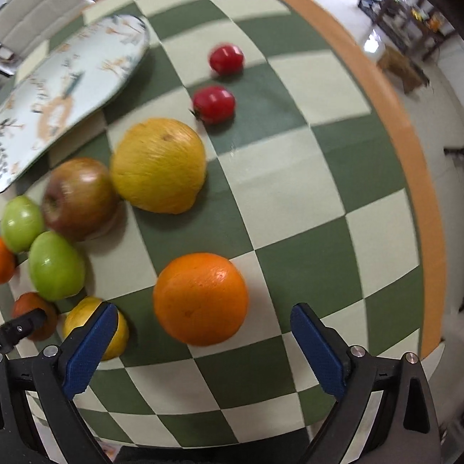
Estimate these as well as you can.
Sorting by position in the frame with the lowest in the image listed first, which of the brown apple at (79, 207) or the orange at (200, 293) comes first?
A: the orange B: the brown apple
A
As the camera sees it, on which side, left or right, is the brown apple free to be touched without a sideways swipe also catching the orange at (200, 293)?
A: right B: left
B
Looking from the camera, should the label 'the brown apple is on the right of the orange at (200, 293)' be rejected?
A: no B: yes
B
